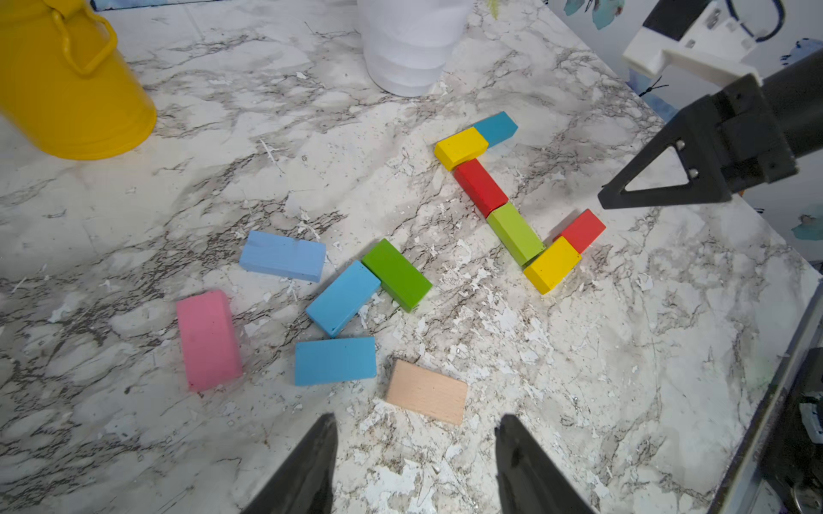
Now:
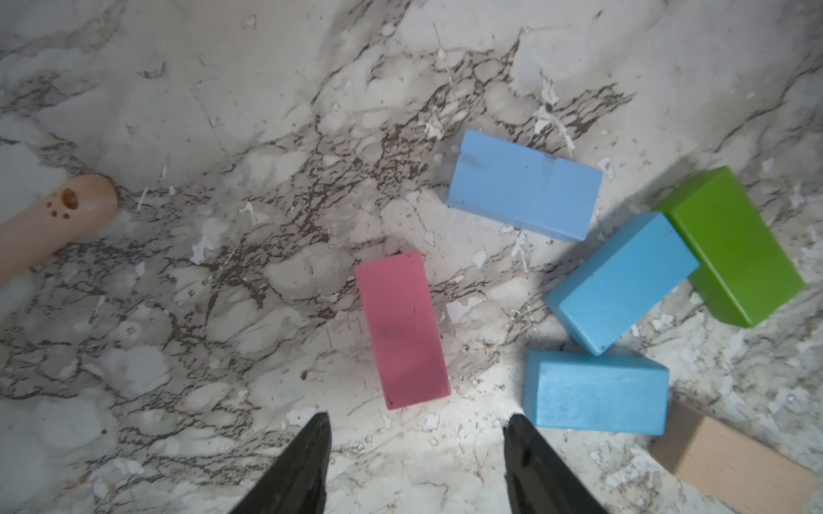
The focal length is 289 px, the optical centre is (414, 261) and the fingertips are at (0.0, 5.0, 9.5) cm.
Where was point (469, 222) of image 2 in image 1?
[260, 278]
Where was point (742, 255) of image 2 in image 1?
[398, 274]
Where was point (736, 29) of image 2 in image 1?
[390, 189]
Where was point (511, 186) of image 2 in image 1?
[275, 253]
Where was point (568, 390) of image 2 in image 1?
[314, 357]
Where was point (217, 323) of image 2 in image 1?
[58, 362]
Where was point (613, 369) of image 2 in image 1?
[340, 340]
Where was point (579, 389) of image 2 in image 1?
[320, 356]
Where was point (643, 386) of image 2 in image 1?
[360, 348]
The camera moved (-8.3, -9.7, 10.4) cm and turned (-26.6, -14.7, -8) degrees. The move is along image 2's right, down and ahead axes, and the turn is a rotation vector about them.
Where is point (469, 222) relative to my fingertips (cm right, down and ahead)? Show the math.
Match in image 1: (260, 278)
Lens distortion: small
Corrected for the turn = (260, 278) rotated by (26.6, 14.7, 8) degrees = (345, 125)
Disparity in x = 345 - 469 = -124 px
Pixels from centre = 345 - 414 = -69 px
Depth = (focal length · move right - pixels from centre · move ahead) / disparity = (289 · (-8.3) - (-69) · 10.4) / (-124) = (-2398.7 - (-717.6)) / (-124) = -1681.1 / (-124) = 13.6 cm
Right of the camera = (x - centre x) · depth / focal length = (469 - 414) · 13.6 / 289 = 2.6 cm
Down from the camera = (y - centre y) · depth / focal length = (222 - 261) · 13.6 / 289 = -1.8 cm
From the fingertips = (right, down, depth) - fingertips = (2.6, -1.8, 13.6) - (0.0, 5.0, 9.5) = (2.6, -6.8, 4.1) cm
Between the fingers? no
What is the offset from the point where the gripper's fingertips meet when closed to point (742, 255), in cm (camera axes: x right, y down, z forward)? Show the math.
Match in image 1: (398, 274)
Lens distortion: small
Corrected for the turn = (398, 274) rotated by (26.6, 14.7, 8) degrees = (485, 134)
Disparity in x = 485 - 742 = -257 px
Pixels from centre = 485 - 414 = 71 px
Depth = (focal length · move right - pixels from centre · move ahead) / disparity = (289 · (-8.3) - 71 · 10.4) / (-257) = (-2398.7 - 738.4) / (-257) = -3137.1 / (-257) = 12.2 cm
Right of the camera = (x - centre x) · depth / focal length = (742 - 414) · 12.2 / 289 = 13.8 cm
Down from the camera = (y - centre y) · depth / focal length = (255 - 261) · 12.2 / 289 = -0.3 cm
From the fingertips = (right, down, depth) - fingertips = (13.8, -0.3, 12.2) - (0.0, 5.0, 9.5) = (13.8, -5.3, 2.7) cm
Between the fingers? no
